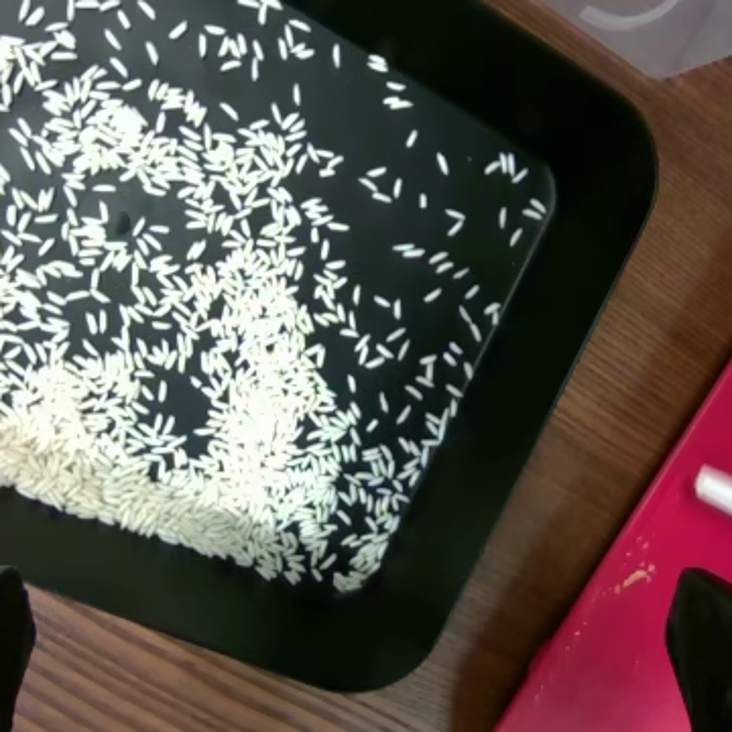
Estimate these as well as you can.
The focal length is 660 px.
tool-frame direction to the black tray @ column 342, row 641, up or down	down
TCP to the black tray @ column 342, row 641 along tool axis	0.08m
